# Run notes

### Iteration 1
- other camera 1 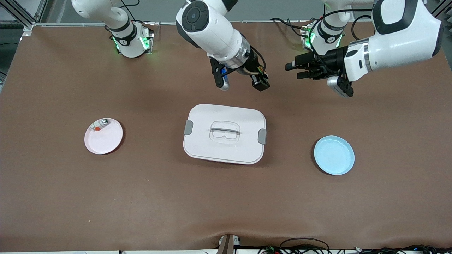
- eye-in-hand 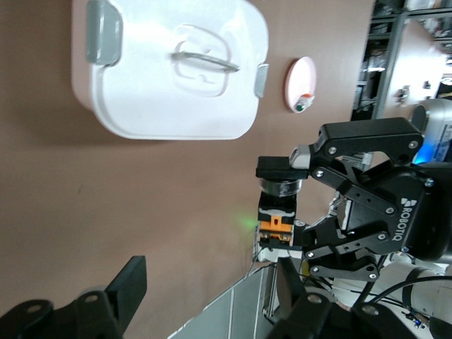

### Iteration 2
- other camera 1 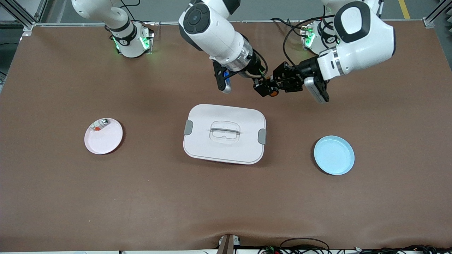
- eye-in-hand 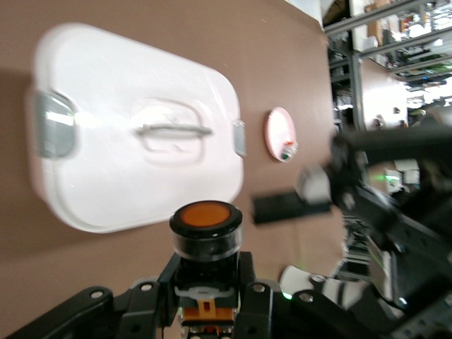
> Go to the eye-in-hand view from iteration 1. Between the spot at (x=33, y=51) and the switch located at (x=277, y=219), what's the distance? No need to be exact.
Roughly 417mm in a straight line.
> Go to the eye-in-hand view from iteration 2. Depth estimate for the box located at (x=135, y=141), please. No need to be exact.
Close to 343mm.
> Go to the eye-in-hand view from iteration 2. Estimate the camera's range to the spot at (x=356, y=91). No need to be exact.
Estimated at 1852mm.
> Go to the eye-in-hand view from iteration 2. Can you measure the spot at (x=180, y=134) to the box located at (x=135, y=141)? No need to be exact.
77mm or so.
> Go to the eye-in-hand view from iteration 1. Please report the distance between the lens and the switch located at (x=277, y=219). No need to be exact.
That's 204mm.
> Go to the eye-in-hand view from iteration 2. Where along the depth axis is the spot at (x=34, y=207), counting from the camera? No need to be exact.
It's 388mm away.
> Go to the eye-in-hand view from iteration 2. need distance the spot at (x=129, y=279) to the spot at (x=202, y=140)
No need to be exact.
Roughly 289mm in a straight line.
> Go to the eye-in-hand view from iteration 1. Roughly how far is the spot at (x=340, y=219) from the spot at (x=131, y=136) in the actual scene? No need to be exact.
Somewhere around 281mm.
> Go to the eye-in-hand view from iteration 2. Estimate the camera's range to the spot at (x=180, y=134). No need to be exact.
The spot at (x=180, y=134) sits about 401mm away.
